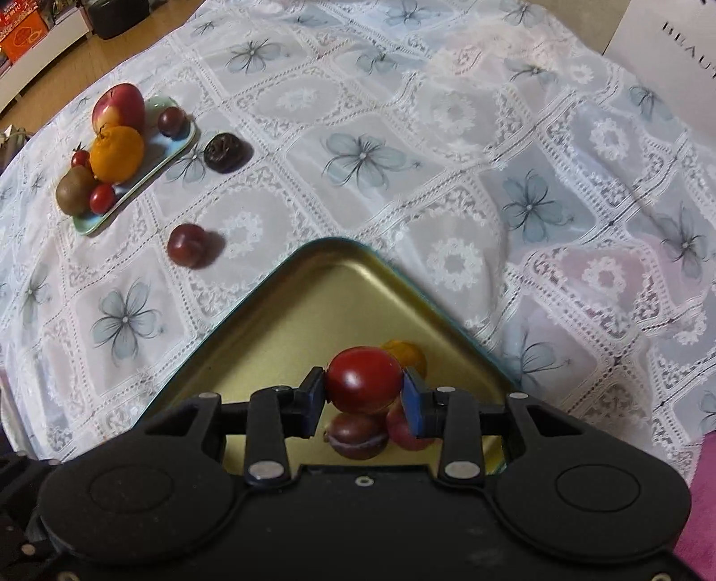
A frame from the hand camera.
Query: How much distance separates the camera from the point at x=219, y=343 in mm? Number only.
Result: 228
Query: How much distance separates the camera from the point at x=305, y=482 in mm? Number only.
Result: 55
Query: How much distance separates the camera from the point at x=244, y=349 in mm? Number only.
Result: 238
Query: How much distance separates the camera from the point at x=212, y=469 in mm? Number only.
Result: 53
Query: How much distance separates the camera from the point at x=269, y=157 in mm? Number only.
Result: 296
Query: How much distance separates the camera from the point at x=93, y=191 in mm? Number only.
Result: 265
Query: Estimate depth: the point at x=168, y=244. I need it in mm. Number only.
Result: 248
